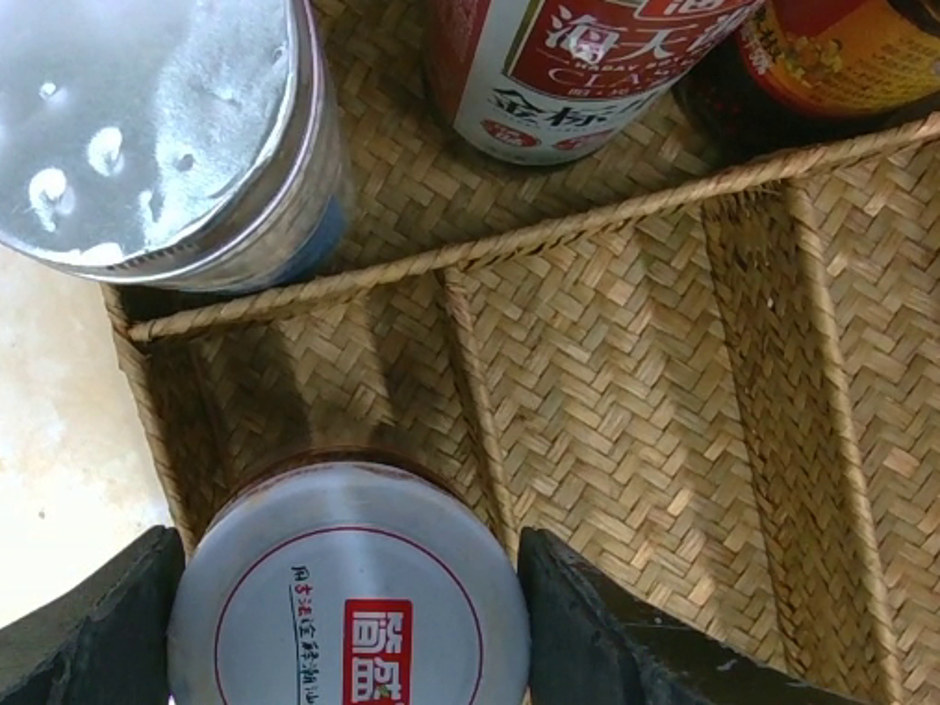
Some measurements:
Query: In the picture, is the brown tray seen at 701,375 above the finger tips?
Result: yes
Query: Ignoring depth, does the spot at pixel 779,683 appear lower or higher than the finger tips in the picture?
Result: lower
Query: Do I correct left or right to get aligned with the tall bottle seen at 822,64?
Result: right
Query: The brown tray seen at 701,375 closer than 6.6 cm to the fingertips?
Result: no
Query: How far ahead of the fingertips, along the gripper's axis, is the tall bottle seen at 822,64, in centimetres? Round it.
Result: 10 cm
